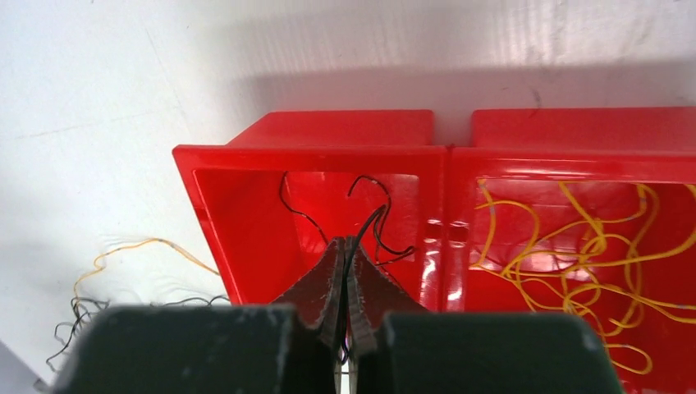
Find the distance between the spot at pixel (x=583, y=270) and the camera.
about 21.6 cm

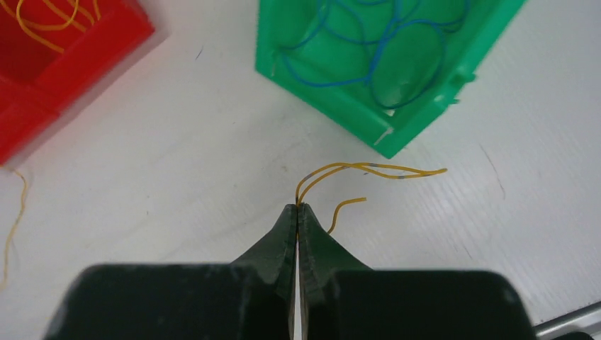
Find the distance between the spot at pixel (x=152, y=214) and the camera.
about 30.3 cm

